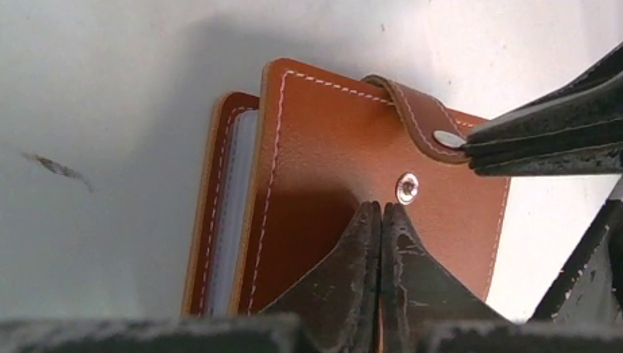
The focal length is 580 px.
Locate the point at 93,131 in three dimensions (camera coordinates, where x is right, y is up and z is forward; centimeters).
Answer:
(-4.4, 0.9, 12.4)

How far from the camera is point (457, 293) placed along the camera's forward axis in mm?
87

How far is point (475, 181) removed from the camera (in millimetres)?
178

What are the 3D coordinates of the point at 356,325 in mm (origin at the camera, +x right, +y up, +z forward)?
(6, -19, 75)

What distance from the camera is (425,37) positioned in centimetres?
19.9

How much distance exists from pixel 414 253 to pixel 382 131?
0.051m

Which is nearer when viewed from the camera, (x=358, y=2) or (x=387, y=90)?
(x=387, y=90)

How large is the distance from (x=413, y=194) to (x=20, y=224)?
0.315 feet

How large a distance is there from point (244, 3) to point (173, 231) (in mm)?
58

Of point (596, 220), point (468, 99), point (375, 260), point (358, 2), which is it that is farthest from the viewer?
point (596, 220)

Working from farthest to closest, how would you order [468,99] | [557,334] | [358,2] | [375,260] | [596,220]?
[596,220]
[468,99]
[358,2]
[375,260]
[557,334]

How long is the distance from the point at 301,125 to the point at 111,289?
5.3 cm

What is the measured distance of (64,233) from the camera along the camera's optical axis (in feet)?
0.399

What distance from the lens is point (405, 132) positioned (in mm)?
155

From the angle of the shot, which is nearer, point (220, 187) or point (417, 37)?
point (220, 187)

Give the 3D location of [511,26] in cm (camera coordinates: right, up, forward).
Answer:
(8.8, 6.6, 24.3)

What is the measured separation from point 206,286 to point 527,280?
0.186 m

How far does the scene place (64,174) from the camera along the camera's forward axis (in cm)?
12.1

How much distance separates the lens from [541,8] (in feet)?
0.859

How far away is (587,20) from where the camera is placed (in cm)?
30.5

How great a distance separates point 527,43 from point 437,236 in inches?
5.19

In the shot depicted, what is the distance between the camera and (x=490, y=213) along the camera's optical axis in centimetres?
18.6

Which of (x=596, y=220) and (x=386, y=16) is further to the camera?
(x=596, y=220)
